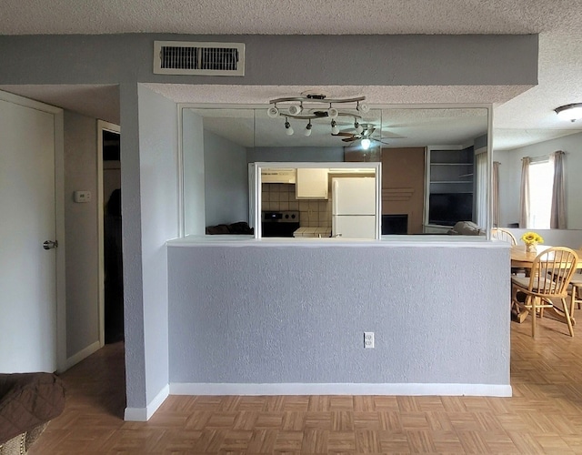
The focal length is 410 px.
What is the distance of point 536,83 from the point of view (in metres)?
2.42

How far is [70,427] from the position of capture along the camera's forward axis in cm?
243

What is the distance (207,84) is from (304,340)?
174cm

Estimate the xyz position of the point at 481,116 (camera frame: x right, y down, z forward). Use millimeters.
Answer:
(1323, -767, 2873)

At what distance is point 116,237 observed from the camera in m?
3.93

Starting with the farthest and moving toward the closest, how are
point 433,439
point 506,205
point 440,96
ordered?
point 506,205, point 440,96, point 433,439

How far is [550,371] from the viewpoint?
10.4 feet

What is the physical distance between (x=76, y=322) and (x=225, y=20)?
2598 mm

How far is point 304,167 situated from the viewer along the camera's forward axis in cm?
291

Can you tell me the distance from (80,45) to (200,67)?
71cm

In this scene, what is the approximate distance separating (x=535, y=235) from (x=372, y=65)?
3.47 metres

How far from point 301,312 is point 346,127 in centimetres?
131

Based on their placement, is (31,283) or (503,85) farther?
(31,283)

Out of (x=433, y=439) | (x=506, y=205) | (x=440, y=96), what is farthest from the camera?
(x=506, y=205)

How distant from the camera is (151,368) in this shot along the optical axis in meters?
2.58

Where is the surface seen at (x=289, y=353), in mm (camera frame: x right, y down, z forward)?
(-9, 849, 2791)

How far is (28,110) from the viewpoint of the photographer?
2.81m

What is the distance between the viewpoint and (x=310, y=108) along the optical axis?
110 inches

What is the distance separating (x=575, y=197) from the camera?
5.95 meters

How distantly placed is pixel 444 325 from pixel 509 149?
5.50 meters

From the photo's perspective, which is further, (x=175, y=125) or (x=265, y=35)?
(x=175, y=125)

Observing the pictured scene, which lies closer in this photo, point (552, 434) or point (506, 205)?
point (552, 434)

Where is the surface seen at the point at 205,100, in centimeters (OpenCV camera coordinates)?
(-58, -85, 278)
